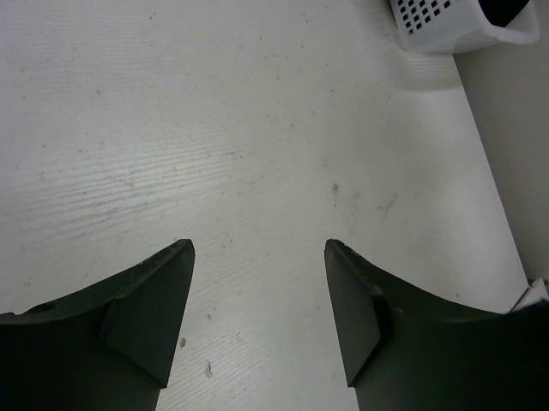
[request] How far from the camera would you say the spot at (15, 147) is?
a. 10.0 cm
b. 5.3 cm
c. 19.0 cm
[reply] c. 19.0 cm
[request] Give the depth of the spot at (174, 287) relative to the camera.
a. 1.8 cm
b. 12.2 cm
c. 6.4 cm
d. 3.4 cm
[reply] b. 12.2 cm
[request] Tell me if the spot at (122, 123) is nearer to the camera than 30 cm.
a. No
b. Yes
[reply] b. Yes
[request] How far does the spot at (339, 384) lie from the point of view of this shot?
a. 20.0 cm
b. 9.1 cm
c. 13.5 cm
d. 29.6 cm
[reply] d. 29.6 cm
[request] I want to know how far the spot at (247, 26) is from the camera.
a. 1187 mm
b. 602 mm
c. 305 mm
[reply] c. 305 mm
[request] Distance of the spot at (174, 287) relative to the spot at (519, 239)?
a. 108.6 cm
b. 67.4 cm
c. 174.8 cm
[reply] b. 67.4 cm
